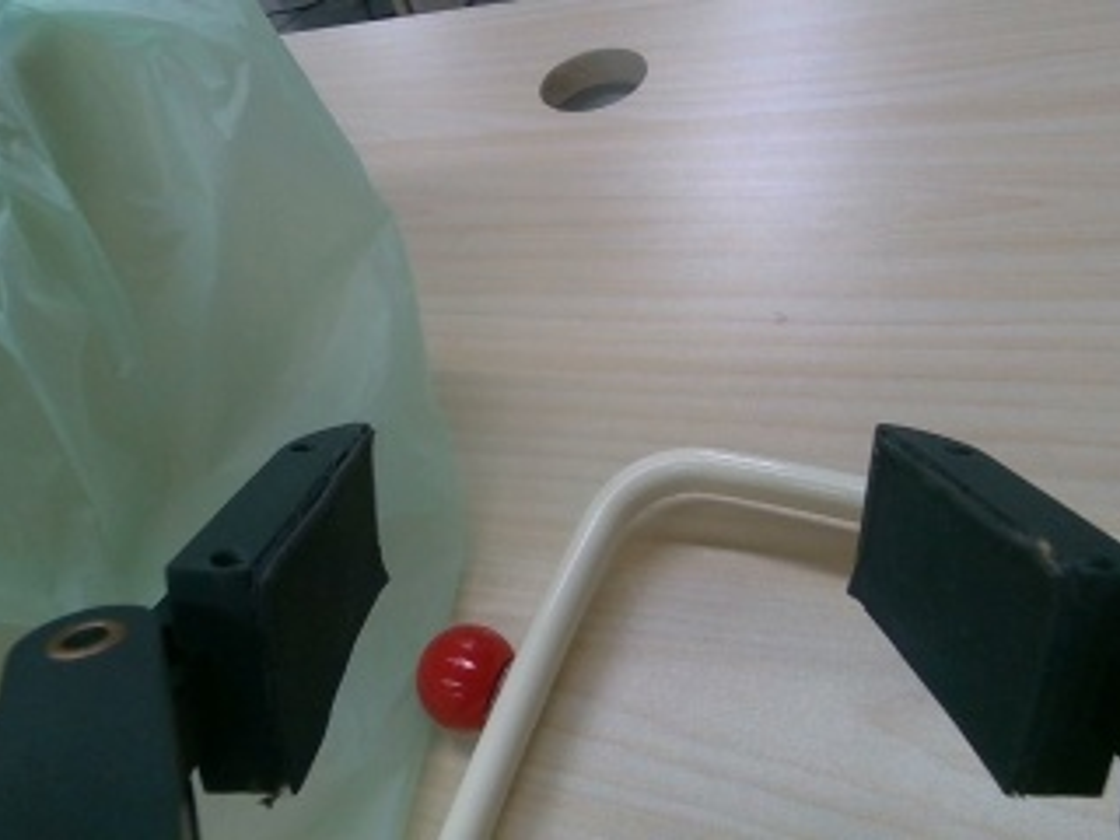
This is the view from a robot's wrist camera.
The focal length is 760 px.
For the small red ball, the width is 0.02 m.
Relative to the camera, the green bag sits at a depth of 0.14 m.
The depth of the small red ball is 0.18 m.
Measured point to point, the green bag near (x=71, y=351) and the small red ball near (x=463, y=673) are 0.11 m apart.
